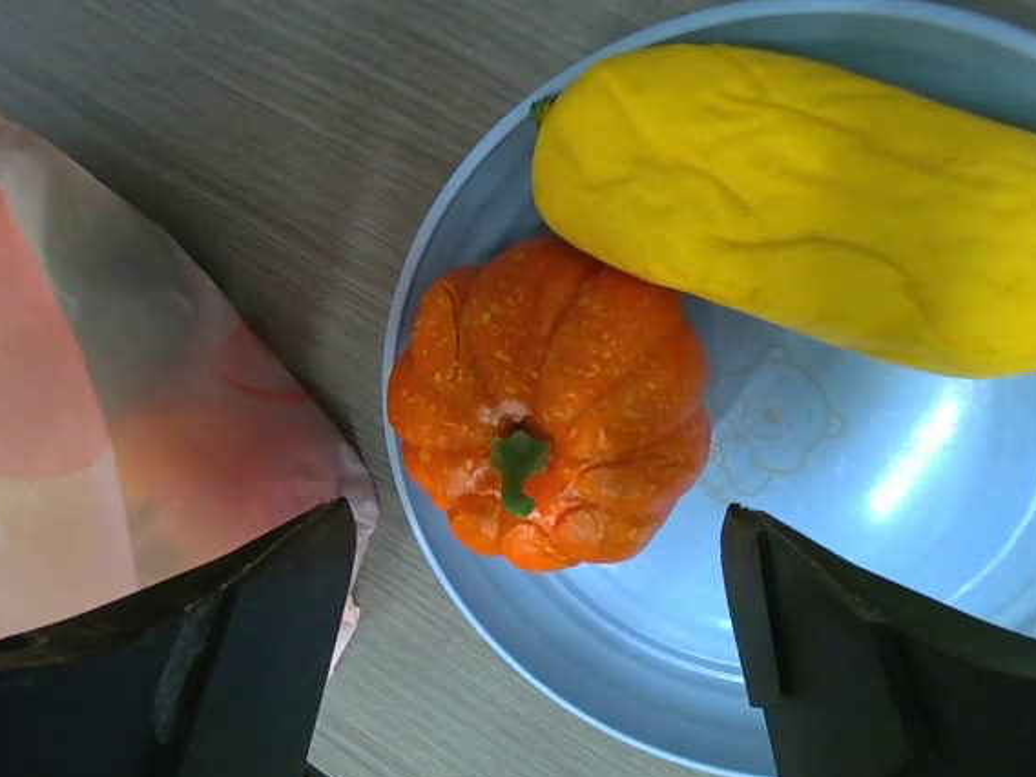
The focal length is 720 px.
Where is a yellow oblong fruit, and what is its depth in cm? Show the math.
Location: (841, 205)
Edge pixels: (799, 332), (881, 82)
Size in pixels = √((881 - 799)² + (332 - 82)²) = 263 px
Actual size ≈ 4.6 cm
Depth = focal length · actual size / size in pixels = 720 · 4.6 / 263 = 12.6 cm
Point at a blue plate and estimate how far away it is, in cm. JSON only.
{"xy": [823, 466], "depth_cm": 18.9}
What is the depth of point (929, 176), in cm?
12.2
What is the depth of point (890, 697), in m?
0.080
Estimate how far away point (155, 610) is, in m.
0.087
